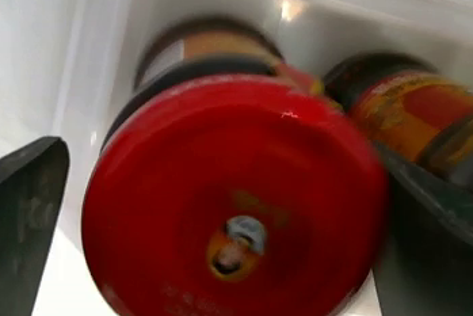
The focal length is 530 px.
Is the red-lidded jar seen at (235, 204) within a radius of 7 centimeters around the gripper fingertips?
Yep
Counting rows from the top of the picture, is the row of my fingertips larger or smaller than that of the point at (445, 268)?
Smaller
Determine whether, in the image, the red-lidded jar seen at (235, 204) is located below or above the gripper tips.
Below
